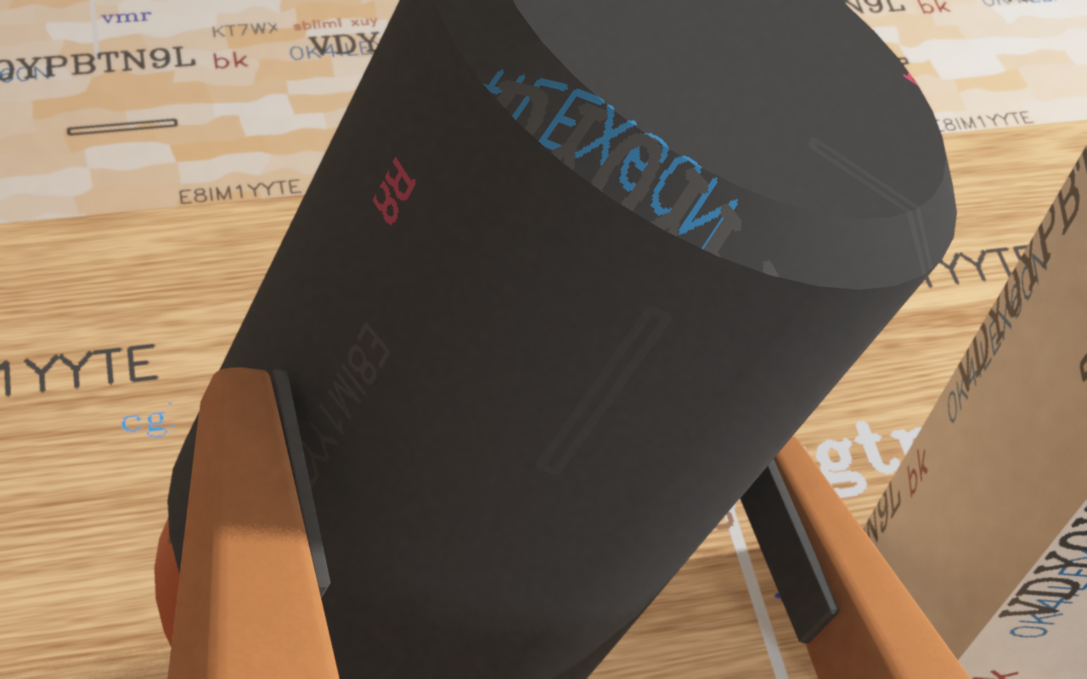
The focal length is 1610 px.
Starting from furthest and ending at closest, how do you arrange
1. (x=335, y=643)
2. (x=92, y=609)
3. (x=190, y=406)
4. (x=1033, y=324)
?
(x=190, y=406)
(x=92, y=609)
(x=1033, y=324)
(x=335, y=643)

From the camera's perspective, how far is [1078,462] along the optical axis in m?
0.314

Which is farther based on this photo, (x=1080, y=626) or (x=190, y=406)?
(x=190, y=406)

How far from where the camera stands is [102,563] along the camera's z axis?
424mm

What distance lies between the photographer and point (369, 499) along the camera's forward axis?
0.220 meters

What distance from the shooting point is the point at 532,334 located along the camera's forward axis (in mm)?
196

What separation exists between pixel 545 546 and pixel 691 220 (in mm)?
57

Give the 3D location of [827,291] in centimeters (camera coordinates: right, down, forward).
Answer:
(3.4, -0.6, 19.1)

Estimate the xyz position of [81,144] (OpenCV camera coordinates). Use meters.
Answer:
(-0.374, -0.158, 1.304)

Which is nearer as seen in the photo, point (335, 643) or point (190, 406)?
point (335, 643)

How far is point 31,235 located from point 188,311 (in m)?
0.055

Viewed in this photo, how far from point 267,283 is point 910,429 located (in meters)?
0.285

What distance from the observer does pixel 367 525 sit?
222 mm

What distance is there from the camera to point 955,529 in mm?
381

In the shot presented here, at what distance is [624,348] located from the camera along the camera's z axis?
0.194 metres

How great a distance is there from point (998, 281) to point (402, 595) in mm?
336

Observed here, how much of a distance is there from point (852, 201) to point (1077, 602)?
18.4 centimetres

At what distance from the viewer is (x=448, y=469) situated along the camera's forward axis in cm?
21.2

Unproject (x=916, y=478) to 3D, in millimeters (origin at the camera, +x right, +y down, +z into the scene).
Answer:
(96, 36, 413)

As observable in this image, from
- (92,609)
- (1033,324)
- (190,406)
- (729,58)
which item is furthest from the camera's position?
(190,406)

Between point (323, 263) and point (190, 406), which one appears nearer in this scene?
point (323, 263)

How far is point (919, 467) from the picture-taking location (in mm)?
412

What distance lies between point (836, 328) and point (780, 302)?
12 mm
